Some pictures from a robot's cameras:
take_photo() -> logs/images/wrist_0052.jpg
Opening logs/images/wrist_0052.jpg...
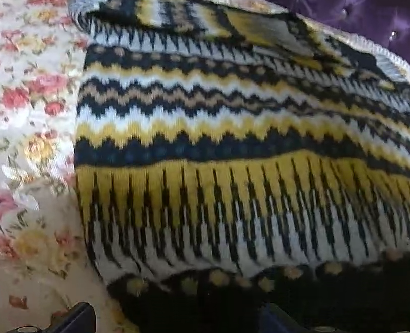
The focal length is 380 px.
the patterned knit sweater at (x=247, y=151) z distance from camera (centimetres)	25
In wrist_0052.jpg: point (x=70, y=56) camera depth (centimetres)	30
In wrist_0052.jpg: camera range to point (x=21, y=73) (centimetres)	27
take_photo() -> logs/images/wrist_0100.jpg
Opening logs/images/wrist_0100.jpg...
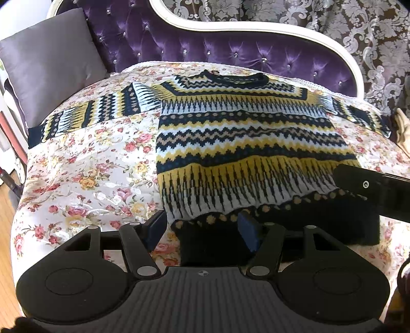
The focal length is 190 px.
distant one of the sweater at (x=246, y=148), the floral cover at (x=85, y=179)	sweater
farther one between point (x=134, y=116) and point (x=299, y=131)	point (x=134, y=116)
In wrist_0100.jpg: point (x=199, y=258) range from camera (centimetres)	20
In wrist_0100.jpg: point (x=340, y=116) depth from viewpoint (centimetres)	40
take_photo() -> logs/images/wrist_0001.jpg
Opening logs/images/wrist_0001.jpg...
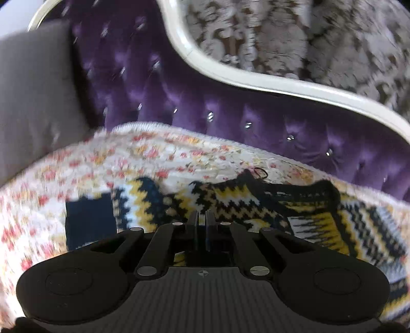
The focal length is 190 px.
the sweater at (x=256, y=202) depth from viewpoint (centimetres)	28
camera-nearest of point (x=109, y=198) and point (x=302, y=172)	point (x=109, y=198)
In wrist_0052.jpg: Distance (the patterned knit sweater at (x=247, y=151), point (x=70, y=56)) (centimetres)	17
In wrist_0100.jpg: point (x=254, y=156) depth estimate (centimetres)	29
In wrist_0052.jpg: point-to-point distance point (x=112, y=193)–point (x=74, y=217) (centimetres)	3
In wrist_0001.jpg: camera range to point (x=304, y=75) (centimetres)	35
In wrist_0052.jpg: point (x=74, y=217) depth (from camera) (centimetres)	19
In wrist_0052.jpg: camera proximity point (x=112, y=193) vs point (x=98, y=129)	point (x=112, y=193)
